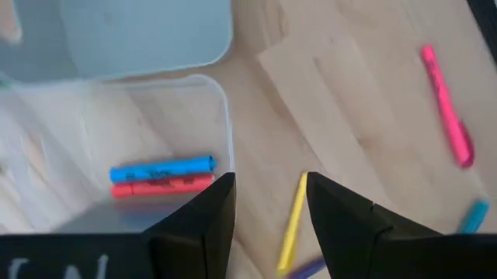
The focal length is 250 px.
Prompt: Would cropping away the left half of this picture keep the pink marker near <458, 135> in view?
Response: Yes

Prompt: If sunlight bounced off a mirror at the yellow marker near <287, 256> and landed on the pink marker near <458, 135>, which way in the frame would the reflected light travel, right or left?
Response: Right

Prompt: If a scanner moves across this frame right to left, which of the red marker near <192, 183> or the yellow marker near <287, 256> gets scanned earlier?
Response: The yellow marker

